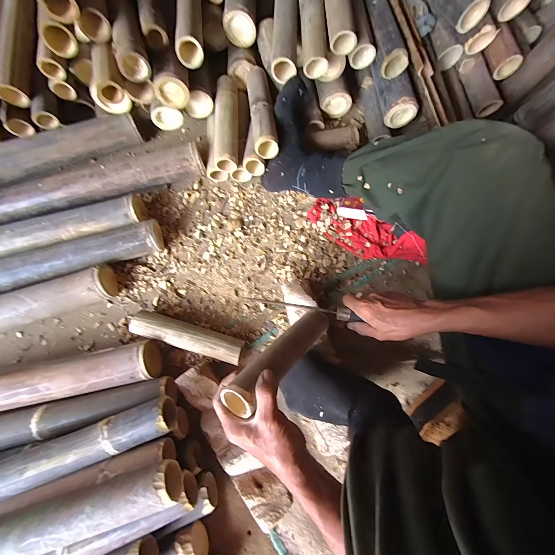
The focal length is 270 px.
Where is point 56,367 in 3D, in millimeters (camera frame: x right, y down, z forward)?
(-419, 171, 509)

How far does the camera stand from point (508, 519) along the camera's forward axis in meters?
0.15

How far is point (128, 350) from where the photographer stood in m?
0.52

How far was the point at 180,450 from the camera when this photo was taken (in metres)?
0.49

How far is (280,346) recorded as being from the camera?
423 millimetres

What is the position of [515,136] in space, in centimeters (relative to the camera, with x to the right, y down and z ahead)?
(34.6, -20.4, 38.9)

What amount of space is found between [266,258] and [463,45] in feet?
2.14

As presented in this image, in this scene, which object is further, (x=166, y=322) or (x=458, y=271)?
(x=166, y=322)

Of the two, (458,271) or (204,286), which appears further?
(204,286)

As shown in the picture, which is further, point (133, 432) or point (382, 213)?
point (382, 213)

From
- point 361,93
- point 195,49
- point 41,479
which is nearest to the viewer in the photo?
point 41,479

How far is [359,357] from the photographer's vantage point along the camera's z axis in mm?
558

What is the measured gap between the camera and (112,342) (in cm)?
59.7

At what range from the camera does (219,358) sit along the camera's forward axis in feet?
1.79

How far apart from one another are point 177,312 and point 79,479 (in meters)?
0.32

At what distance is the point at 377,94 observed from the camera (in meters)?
0.66

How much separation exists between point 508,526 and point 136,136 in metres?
0.88

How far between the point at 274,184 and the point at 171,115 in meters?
0.29

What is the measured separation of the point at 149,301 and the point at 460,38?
0.91 m

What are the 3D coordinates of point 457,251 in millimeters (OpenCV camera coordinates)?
(303, -44, 451)

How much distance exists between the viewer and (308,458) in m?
0.34

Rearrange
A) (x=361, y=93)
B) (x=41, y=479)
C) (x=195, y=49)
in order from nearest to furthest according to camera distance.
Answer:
(x=41, y=479), (x=195, y=49), (x=361, y=93)

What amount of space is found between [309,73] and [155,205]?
0.47 metres
